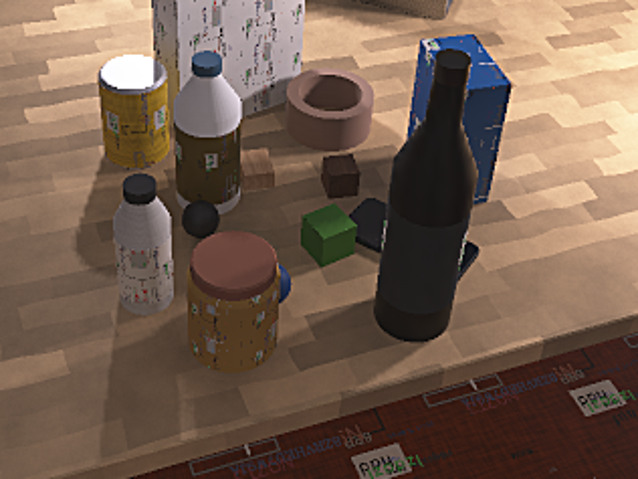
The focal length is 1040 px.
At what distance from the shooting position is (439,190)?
0.887 m

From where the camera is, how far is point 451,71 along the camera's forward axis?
829 millimetres

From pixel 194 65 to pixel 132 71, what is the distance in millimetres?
131

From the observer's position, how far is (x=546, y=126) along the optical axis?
128.7 centimetres

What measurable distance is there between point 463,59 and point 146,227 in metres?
0.326

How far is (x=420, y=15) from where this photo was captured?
4.793ft

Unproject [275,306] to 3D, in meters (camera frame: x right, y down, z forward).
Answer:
(-0.039, 0.059, 0.947)

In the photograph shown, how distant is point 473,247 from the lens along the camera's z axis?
1106 millimetres

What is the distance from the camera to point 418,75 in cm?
113.8

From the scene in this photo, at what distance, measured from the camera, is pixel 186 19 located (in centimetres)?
112.3

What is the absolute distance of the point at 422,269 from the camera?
37.35 inches

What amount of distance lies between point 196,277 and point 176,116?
0.724 feet

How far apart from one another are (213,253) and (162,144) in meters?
0.284

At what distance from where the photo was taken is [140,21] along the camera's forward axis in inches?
55.51

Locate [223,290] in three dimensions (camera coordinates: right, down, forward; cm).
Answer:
(-8.2, 4.2, 90.1)

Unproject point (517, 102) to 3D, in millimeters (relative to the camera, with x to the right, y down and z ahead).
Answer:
(254, -176, 1322)
